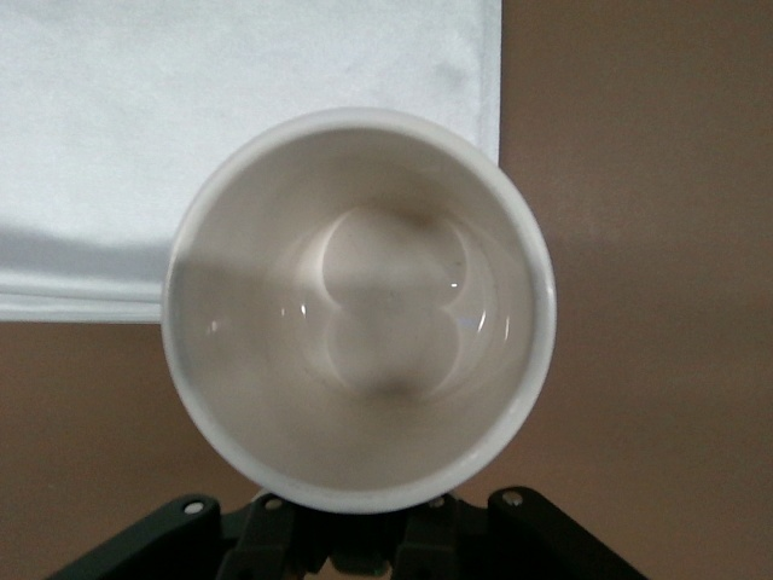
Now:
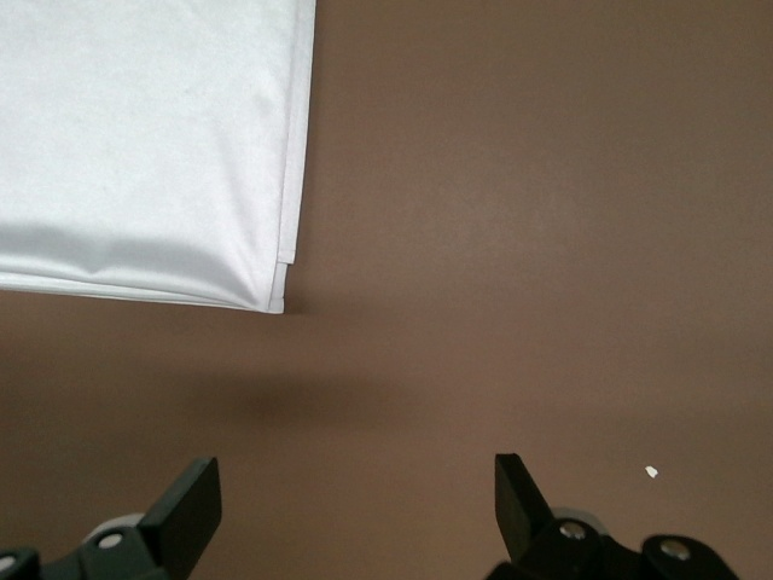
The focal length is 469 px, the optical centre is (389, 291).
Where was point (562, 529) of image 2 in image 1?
on the gripper
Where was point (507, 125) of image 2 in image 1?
[741, 79]
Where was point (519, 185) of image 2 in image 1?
[758, 153]
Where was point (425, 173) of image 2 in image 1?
[641, 147]
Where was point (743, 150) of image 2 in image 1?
out of view
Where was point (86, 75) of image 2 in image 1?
[228, 59]
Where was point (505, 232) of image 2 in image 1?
[742, 212]
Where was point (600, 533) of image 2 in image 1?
on the gripper
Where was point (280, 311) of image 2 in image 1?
hidden
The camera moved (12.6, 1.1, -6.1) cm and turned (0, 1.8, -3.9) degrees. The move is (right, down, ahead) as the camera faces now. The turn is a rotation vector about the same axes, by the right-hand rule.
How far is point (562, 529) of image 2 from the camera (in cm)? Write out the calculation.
Same point in image 1: it moves with the camera, so can't triangulate
Depth ≈ 10.5 cm
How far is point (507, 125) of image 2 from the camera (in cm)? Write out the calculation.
Same point in image 1: (741, 79)
Lens distortion: small
With the camera's turn undone = (741, 79) rotated by (0, -1.8, 3.9) degrees = (732, 107)
Shift in x = 732 - 507 = 225 px
Pixels from centre = 732 - 389 = 343 px
Depth = (focal length * move right - pixels from centre * move ahead) / shift = (469 * 12.6 - 343 * (-6.1)) / 225 = (5909.4 - (-2092.3)) / 225 = 8001.7 / 225 = 35.6 cm
